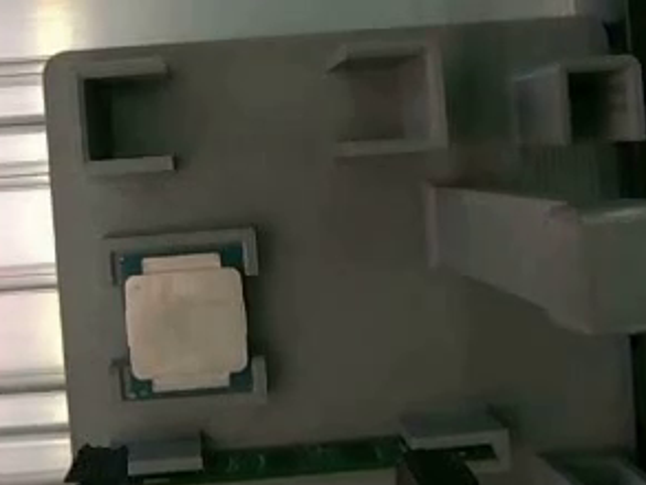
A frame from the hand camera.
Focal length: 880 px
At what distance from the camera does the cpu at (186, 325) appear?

Roughly 12.5 in.

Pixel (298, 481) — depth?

Roughly 13.6 in.

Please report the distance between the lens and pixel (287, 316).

Roughly 13.3 in.

